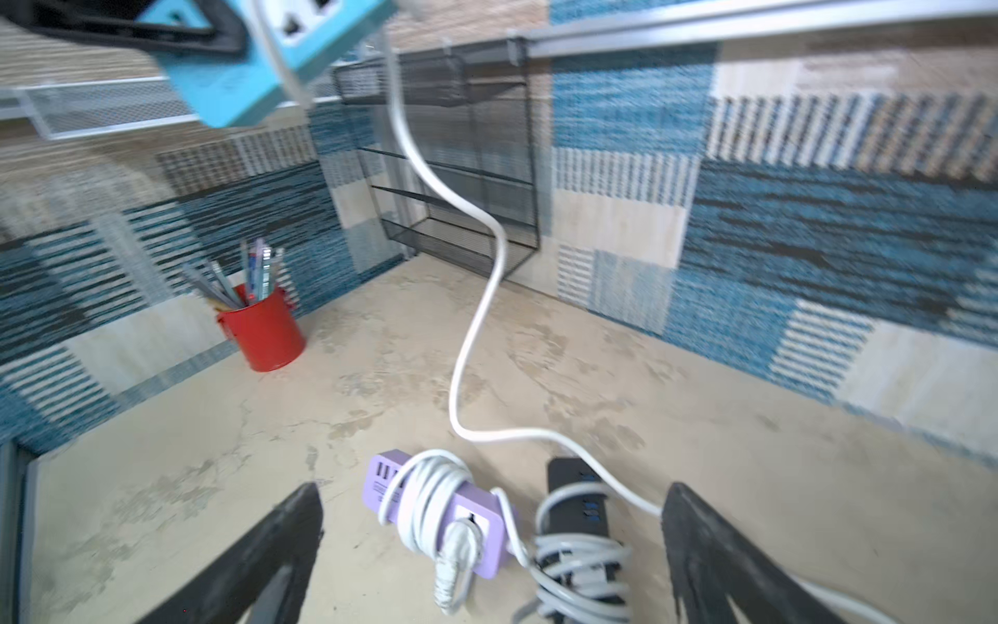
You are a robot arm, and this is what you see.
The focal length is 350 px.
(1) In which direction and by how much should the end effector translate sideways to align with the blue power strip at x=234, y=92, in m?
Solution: Left: 0.132 m.
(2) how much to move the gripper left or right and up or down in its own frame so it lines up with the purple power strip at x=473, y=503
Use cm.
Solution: Left: 2.0 cm, down: 19.4 cm.
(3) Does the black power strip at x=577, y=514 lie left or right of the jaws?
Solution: Right.
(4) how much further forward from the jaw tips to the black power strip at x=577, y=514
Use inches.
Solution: 5.3 in.
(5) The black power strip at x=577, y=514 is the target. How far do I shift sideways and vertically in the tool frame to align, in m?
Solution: Right: 0.071 m, down: 0.195 m.
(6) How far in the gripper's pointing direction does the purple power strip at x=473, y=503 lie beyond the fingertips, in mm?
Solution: 143 mm.
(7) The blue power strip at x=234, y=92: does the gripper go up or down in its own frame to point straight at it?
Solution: Up.
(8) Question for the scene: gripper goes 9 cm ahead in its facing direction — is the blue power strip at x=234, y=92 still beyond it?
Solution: Yes.
